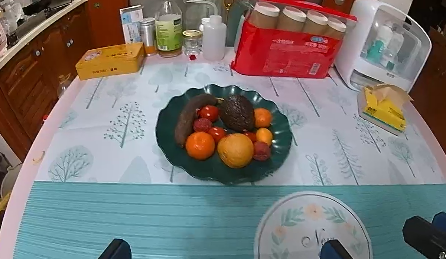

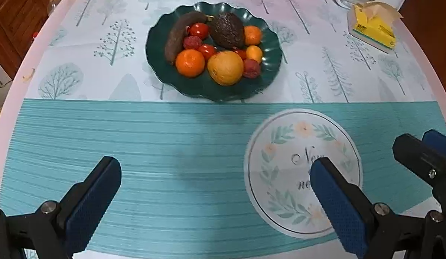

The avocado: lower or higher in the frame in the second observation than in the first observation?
Higher

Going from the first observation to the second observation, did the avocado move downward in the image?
No

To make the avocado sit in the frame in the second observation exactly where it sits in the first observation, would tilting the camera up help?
Yes

